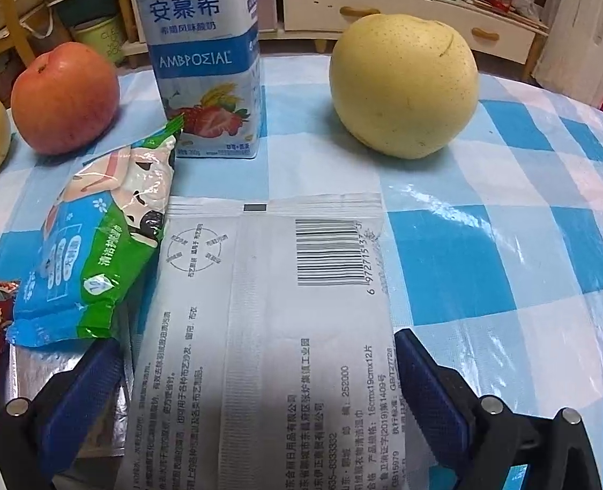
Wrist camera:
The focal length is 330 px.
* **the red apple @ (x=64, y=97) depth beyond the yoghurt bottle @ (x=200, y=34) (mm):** 28
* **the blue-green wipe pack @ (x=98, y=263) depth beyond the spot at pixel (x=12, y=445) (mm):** 57
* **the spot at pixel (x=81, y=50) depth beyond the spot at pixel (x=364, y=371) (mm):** 44
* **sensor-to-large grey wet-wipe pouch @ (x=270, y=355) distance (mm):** 93
